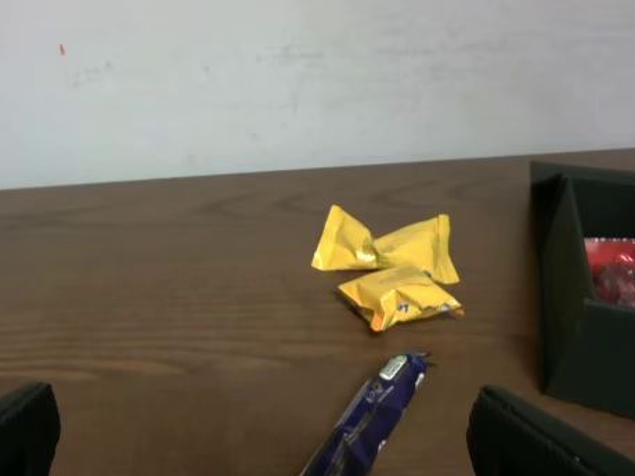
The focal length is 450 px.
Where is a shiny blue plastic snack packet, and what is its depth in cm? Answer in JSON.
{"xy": [341, 464], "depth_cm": 21.6}
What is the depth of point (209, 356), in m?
0.326
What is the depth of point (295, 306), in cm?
36.9
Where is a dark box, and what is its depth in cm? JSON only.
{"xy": [620, 352], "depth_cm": 24.0}
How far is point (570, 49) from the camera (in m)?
0.544
